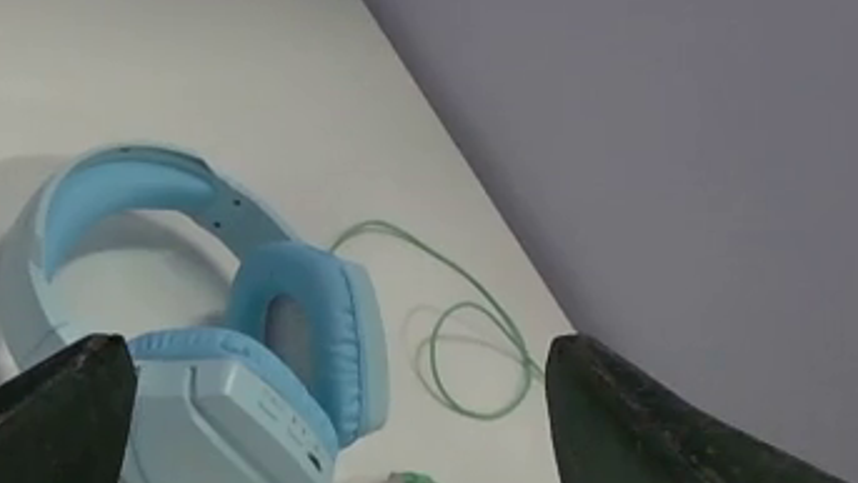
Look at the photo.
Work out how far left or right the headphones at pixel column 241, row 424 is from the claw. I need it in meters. 0.051 m left
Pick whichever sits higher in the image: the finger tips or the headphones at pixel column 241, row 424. the finger tips
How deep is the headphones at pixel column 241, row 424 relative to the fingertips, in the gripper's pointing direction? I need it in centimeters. 12.7 cm
